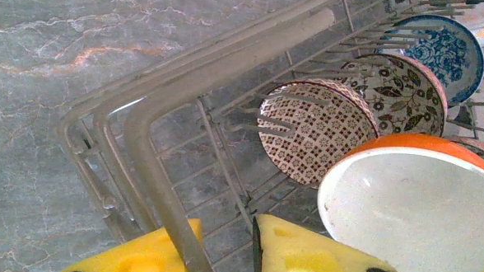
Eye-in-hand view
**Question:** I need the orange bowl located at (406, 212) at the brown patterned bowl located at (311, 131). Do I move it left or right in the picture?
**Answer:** left

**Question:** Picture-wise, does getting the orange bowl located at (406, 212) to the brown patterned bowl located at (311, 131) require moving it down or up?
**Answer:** up

